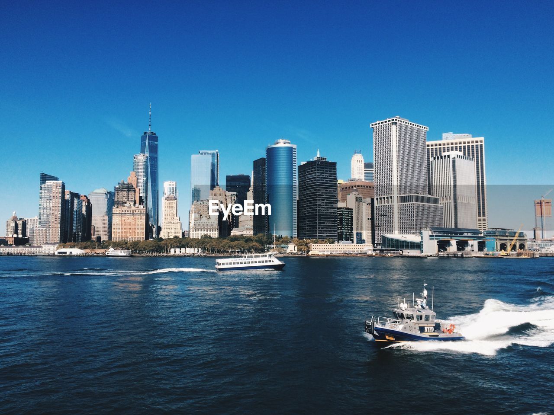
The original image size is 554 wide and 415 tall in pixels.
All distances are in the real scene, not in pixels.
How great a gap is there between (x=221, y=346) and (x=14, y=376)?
2115 cm

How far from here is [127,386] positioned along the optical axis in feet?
122

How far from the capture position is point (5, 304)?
79.7 m

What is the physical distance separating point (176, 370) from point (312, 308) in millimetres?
37055

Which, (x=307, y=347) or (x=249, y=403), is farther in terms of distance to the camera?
(x=307, y=347)

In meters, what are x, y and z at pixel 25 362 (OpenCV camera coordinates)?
(-27.17, 16.70, 43.94)

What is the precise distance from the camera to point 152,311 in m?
71.6

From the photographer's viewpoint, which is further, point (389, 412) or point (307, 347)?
point (307, 347)

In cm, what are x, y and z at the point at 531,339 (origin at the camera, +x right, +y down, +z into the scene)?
(3381, 1755, 5403)

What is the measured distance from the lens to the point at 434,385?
37375 millimetres

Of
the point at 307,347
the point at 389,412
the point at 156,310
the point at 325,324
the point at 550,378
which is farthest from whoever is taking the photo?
the point at 156,310

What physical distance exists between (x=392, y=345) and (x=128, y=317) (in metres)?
42.7

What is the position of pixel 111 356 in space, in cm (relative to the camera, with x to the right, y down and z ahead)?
(-1842, 1663, 4541)

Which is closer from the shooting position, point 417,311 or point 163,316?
point 417,311

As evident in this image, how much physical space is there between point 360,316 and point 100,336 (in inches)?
1533

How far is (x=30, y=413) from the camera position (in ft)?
105

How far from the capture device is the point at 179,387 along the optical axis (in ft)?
121

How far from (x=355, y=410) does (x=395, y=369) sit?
35.0 ft

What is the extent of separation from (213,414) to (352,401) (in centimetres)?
1159

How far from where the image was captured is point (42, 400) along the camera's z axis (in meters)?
34.5

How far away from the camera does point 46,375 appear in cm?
3988

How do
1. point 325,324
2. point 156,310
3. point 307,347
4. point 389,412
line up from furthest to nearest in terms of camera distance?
point 156,310 → point 325,324 → point 307,347 → point 389,412

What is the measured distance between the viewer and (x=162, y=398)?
3444 centimetres
